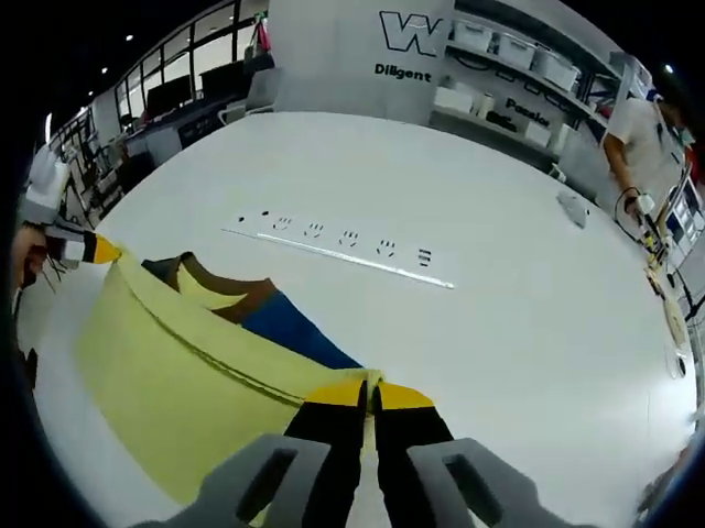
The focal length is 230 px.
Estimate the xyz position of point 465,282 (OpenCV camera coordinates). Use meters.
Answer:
(0.104, 0.007, 0.228)

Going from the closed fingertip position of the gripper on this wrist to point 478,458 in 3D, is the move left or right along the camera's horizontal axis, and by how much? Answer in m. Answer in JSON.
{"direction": "right", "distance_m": 0.021}

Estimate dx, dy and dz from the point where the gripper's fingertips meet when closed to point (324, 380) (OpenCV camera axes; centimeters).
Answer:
(-3.8, 1.2, 0.9)

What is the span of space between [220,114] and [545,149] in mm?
2697

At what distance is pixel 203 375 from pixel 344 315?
131 mm

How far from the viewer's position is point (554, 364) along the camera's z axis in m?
0.170

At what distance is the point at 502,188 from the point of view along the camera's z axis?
15.47 inches

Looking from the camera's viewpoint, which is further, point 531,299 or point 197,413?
point 531,299

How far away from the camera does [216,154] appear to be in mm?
410

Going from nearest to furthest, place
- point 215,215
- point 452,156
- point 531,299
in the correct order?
point 531,299
point 215,215
point 452,156

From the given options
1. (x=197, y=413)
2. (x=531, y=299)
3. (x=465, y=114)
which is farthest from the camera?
(x=465, y=114)

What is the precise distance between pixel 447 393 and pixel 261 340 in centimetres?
14.7

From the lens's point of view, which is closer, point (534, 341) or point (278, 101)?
point (534, 341)

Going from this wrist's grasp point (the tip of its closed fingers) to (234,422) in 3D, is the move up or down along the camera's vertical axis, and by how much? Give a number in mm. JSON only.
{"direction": "down", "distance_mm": 47}

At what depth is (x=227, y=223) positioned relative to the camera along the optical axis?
25.7 cm

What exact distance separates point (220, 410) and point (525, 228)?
0.450 m

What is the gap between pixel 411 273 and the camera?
23.0 centimetres

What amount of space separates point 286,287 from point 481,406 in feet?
0.658

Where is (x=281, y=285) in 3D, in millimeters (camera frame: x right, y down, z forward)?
(-79, 9, 207)

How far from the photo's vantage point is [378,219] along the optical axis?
0.278 m

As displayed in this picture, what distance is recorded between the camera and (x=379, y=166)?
37.5cm

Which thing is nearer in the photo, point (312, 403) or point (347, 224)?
point (312, 403)

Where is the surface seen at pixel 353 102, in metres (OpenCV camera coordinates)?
(-0.047, -0.639, 0.684)

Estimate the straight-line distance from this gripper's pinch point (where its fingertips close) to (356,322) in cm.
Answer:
6.8

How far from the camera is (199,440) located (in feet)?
0.339

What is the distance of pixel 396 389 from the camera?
9.4 centimetres

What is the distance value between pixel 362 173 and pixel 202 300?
0.983 ft
